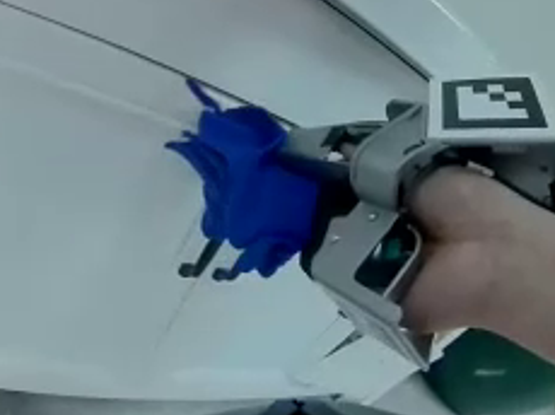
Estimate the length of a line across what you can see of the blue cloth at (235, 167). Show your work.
True size ≈ 13.2 cm
Edges: (200, 110), (291, 258)
Size in the image = √((291 − 200)² + (258 − 110)²) = 174 px
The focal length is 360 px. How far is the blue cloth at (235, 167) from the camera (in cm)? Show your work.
Distance = focal length × true size ÷ size in the image = 360 × 13.2 ÷ 174 = 27.3 cm
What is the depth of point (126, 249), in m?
0.330
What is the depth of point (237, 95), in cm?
26.4
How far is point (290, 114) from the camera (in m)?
0.289
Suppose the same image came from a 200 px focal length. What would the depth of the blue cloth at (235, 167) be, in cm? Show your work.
Distance = focal length × true size ÷ size in the image = 200 × 13.2 ÷ 174 = 15.2 cm
